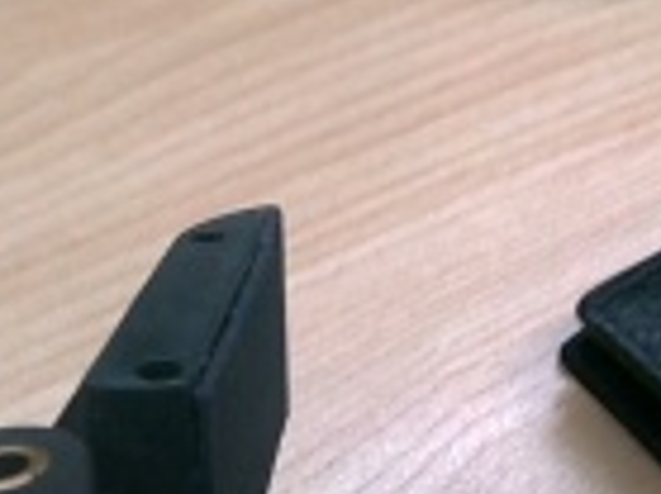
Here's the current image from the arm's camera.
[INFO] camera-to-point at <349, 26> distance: 8.6 inches
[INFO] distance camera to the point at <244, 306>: 3.4 inches
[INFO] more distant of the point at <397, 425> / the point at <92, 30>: The point at <92, 30>
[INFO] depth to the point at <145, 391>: 2.9 inches
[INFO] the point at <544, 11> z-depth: 8.7 inches
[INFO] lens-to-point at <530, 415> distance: 6.1 inches
